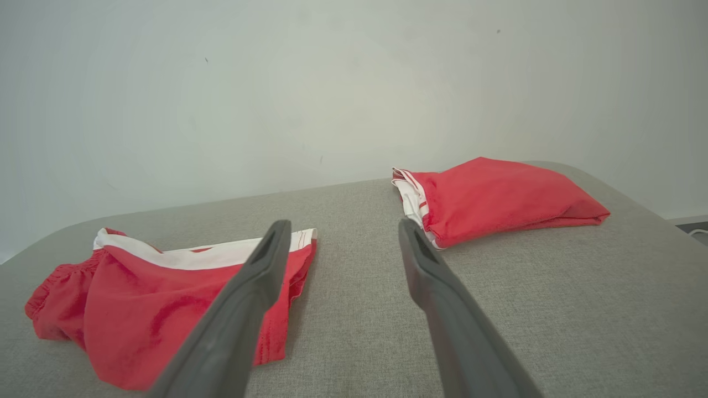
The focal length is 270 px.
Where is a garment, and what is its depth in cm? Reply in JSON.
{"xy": [490, 197], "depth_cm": 27.7}
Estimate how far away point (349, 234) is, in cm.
31.3
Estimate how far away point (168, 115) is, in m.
0.562
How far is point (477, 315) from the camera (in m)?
0.064
